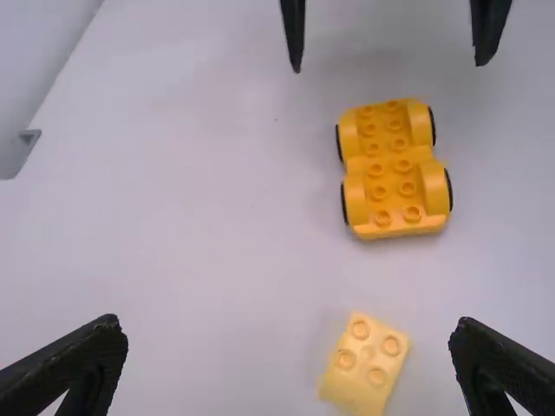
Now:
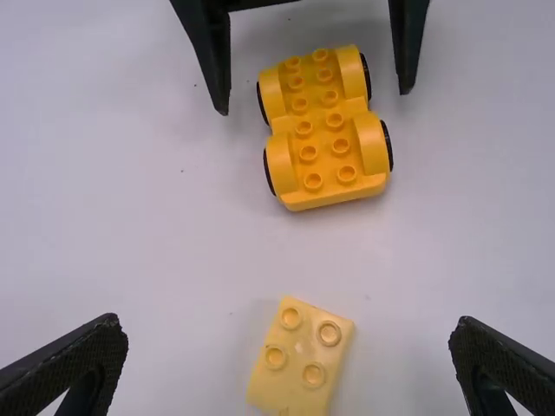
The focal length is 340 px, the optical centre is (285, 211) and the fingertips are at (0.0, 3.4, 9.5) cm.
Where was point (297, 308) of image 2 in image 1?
[366, 321]
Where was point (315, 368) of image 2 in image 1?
[378, 372]
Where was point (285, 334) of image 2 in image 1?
[355, 342]
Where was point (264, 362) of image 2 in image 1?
[336, 363]
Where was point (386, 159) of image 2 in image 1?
[447, 203]
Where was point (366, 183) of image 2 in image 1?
[428, 222]
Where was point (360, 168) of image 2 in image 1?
[424, 209]
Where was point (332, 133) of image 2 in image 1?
[401, 176]
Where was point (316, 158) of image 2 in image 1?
[385, 196]
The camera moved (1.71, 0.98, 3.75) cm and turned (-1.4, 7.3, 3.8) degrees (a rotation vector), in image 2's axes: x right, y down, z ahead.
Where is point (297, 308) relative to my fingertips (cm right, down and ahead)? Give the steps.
In image 1: (366, 321)
Lens distortion: small
Corrected for the turn = (366, 321) rotated by (1.4, -7.3, -3.8) degrees = (328, 305)
Shift in x = 328 - 297 = 31 px
Pixels from centre = 328 - 285 = 43 px
Depth = (focal length * move right - pixels from centre * move ahead) / shift = (340 * 1.71 - 43 * 3.75) / 31 = (581.4 - 161.25) / 31 = 420.15 / 31 = 13.6 cm
Right of the camera = (x - centre x) * depth / focal length = (297 - 285) * 13.6 / 340 = 0.5 cm
Down from the camera = (y - centre y) * depth / focal length = (308 - 211) * 13.6 / 340 = 3.9 cm
From the fingertips = (right, down, depth) - fingertips = (0.5, 3.9, 13.6) - (0.0, 3.4, 9.5) = (0.5, 0.5, 4.1) cm
Would closing now pinch that exact spot? no
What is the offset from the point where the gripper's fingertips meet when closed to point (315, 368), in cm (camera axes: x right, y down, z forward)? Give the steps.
In image 1: (378, 372)
Lens distortion: small
Corrected for the turn = (378, 372) rotated by (1.4, -7.3, -3.8) degrees = (342, 353)
Shift in x = 342 - 315 = 27 px
Pixels from centre = 342 - 285 = 57 px
Depth = (focal length * move right - pixels from centre * move ahead) / shift = (340 * 1.71 - 57 * 3.75) / 27 = (581.4 - 213.75) / 27 = 367.65 / 27 = 13.6 cm
Right of the camera = (x - centre x) * depth / focal length = (315 - 285) * 13.6 / 340 = 1.2 cm
Down from the camera = (y - centre y) * depth / focal length = (368 - 211) * 13.6 / 340 = 6.3 cm
From the fingertips = (right, down, depth) - fingertips = (1.2, 6.3, 13.6) - (0.0, 3.4, 9.5) = (1.2, 2.9, 4.1) cm
Would closing now pinch that exact spot? no
